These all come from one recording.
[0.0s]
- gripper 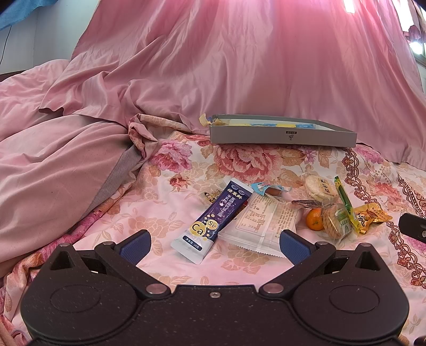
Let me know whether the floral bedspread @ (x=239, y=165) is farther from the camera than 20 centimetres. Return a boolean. true
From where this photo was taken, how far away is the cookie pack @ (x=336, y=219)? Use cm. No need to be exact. Looks like 24 centimetres.
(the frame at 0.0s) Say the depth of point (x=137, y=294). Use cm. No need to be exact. The depth is 6 centimetres.
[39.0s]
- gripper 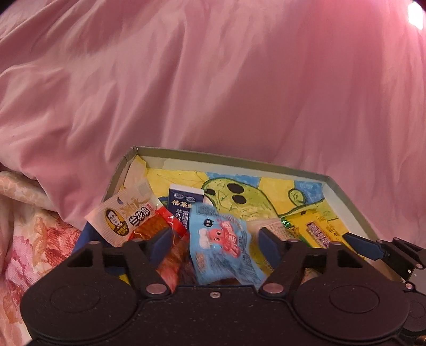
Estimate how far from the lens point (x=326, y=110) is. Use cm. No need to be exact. Estimated at 32 centimetres.
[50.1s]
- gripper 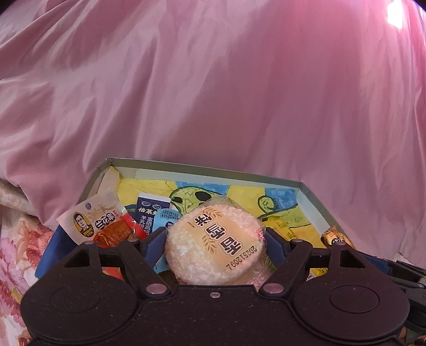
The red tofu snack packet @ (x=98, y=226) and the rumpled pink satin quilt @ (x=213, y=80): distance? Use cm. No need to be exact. That's roughly 23 centimetres.
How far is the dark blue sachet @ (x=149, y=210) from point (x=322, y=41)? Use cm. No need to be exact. Approximately 45 centimetres.
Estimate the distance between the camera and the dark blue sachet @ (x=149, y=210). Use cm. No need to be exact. The dark blue sachet @ (x=149, y=210) sits about 23 centimetres away.
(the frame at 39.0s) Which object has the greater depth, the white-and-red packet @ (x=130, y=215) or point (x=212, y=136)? Looks like point (x=212, y=136).
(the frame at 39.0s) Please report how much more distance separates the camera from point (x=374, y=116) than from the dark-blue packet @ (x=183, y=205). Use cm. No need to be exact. Approximately 11 centimetres.
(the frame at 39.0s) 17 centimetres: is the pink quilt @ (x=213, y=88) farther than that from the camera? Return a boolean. true
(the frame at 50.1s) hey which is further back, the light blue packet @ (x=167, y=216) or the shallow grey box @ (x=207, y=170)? The shallow grey box is further.
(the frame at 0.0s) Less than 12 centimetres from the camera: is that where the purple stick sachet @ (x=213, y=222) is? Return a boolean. false
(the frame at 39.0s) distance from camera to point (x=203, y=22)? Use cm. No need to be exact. Estimated at 23 centimetres.
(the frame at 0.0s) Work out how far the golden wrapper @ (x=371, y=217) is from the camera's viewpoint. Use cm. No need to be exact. 26 centimetres or so.
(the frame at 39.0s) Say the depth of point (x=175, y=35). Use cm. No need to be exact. Depth: 24 centimetres.
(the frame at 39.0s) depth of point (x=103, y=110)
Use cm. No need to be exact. It's 25 centimetres away.
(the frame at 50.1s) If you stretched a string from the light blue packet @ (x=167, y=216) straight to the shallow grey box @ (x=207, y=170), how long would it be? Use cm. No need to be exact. Straight line: 13 centimetres.
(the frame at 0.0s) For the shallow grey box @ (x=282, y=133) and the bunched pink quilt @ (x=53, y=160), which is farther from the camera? The shallow grey box sits farther back.
